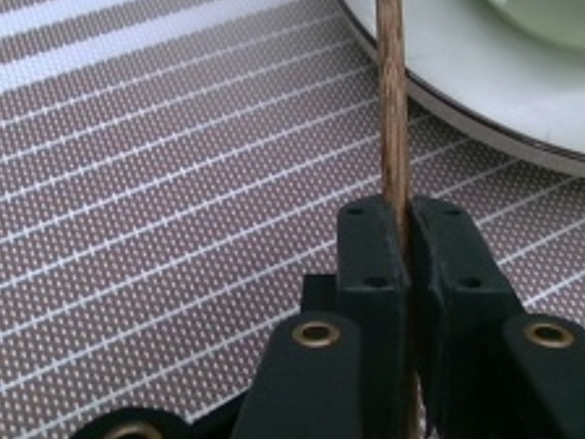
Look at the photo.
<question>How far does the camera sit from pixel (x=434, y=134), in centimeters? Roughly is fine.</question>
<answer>17 cm</answer>
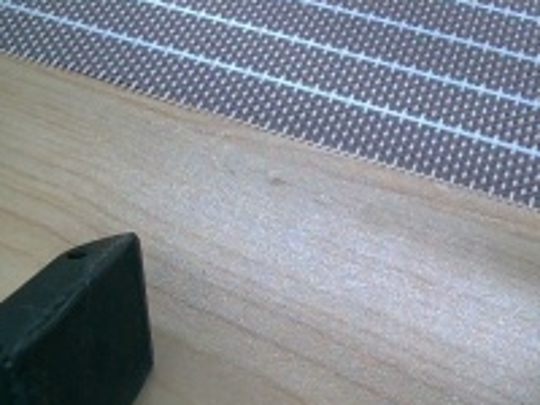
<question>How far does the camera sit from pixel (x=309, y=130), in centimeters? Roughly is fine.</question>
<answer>12 cm</answer>
